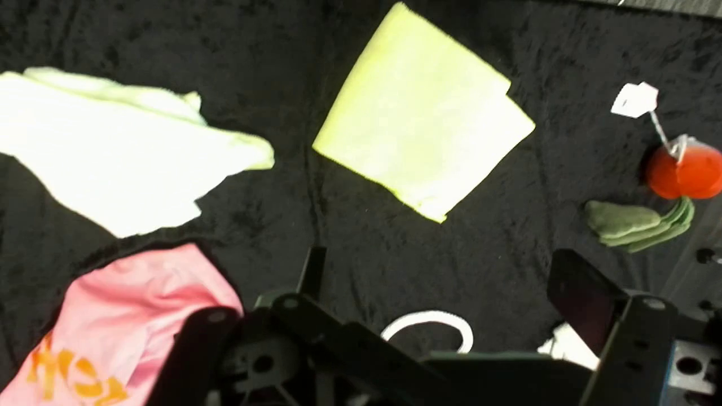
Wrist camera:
I want to know how far the surface at (22, 387) is from the camera. Give it in cm. Just the number. 50.5
Quick one: depth of the surface at (259, 31)? Give it in cm. Just the number. 38.5
Which one is more in the foreground, the surface at (615, 215) or the surface at (120, 66)? surface at (120, 66)
is the camera less than 30 cm away from the surface at (309, 75)
(Y/N) N.
